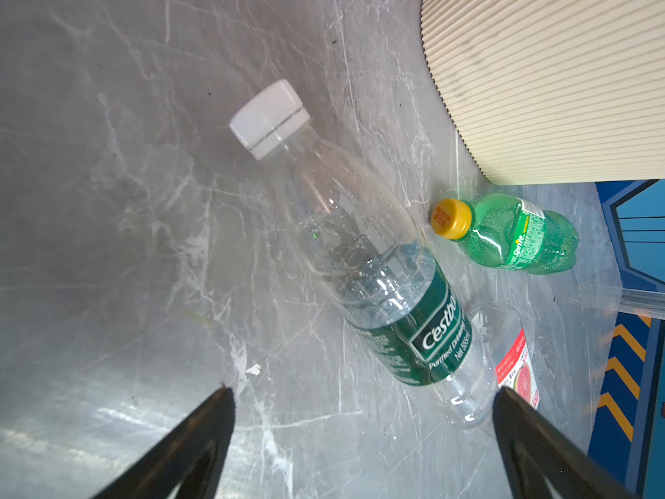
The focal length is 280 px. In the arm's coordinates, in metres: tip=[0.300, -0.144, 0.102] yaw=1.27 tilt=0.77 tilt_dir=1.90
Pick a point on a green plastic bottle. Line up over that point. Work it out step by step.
Green plastic bottle: pixel (512, 236)
Where the gripper would land: (268, 334)
Offset right in the image ~ 0.182 m
Offset up in the image ~ 0.052 m
Image right, in the arm's axes = (cos(yaw), sin(yaw)) = (cos(1.27), sin(1.27)) = (0.296, 0.955)
Image up, in the arm's axes = (-sin(yaw), cos(yaw)) = (-0.955, 0.296)
Move = offset right * image right + offset up * image up = 0.182 * (0.296, 0.955) + 0.052 * (-0.955, 0.296) = (0.004, 0.189) m
New position = tip + move = (0.300, -0.144) + (0.004, 0.189) = (0.304, 0.045) m
Length of the move = sqrt(0.004**2 + 0.189**2) = 0.189 m
Lined up to begin with (within 0.02 m)? 0.189 >= 0.02, so no
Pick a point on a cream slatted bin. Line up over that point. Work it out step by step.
Cream slatted bin: pixel (584, 90)
Where the gripper would land: (268, 334)
Offset right in the image ~ 0.151 m
Offset up in the image ~ 0.134 m
Image right, in the arm's axes = (cos(yaw), sin(yaw)) = (cos(1.27), sin(1.27)) = (0.296, 0.955)
Image up, in the arm's axes = (-sin(yaw), cos(yaw)) = (-0.955, 0.296)
Move = offset right * image right + offset up * image up = 0.151 * (0.296, 0.955) + 0.134 * (-0.955, 0.296) = (-0.083, 0.184) m
New position = tip + move = (0.300, -0.144) + (-0.083, 0.184) = (0.217, 0.040) m
Length of the move = sqrt((-0.083)**2 + 0.184**2) = 0.202 m
Lined up to begin with (within 0.02 m)? 0.202 >= 0.02, so no
